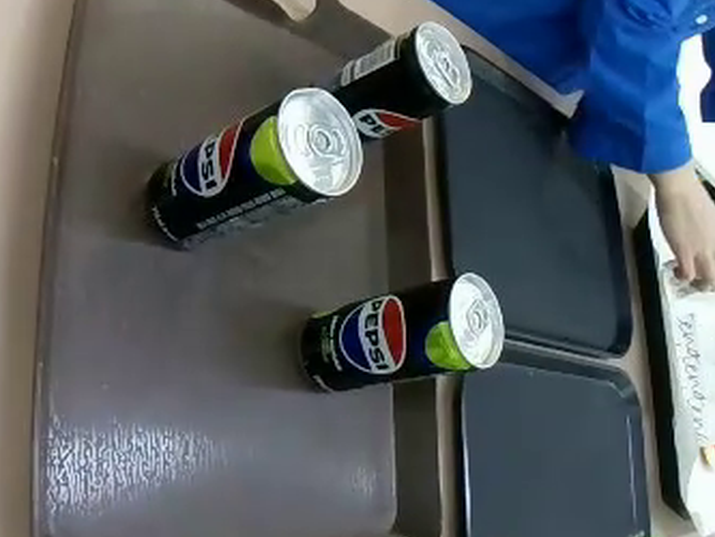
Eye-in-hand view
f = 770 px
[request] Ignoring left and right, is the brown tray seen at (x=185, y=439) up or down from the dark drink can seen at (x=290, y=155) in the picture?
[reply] Down
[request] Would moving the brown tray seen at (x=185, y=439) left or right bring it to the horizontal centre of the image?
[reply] Right
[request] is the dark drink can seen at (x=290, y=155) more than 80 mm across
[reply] Nope
